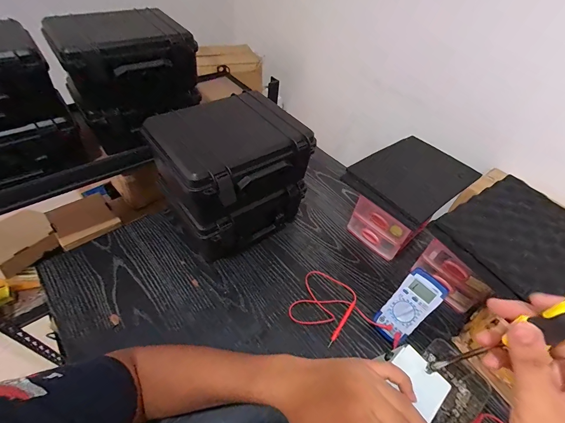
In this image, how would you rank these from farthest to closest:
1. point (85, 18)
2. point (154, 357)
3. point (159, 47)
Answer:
point (85, 18) → point (159, 47) → point (154, 357)

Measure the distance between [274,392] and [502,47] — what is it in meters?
1.36

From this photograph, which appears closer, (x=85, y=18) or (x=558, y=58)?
(x=85, y=18)

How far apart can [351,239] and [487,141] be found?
95.3 centimetres

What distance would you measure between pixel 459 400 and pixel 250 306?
15.56 inches

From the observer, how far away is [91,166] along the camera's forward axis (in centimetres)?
65.7

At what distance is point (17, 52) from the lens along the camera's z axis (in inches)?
20.01

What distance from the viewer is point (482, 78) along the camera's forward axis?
1166mm

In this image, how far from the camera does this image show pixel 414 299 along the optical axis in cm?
52.8

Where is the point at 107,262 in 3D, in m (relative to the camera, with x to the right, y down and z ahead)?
(-0.363, 0.106, 0.603)

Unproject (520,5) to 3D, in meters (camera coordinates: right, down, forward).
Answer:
(0.803, -0.696, 0.985)

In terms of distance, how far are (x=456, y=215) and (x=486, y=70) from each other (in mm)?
933

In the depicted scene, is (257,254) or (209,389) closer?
(209,389)

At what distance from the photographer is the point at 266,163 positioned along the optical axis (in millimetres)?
516

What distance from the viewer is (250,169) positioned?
19.64 inches

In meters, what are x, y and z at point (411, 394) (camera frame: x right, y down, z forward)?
(0.135, 0.192, 0.305)

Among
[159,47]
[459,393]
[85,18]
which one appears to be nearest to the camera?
[459,393]

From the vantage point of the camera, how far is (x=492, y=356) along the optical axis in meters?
0.24

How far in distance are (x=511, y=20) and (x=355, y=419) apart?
134.5cm

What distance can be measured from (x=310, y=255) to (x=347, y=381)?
0.38 metres

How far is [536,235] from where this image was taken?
20.34 inches

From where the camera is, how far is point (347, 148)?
1.57 meters

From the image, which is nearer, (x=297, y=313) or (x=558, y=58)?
(x=297, y=313)
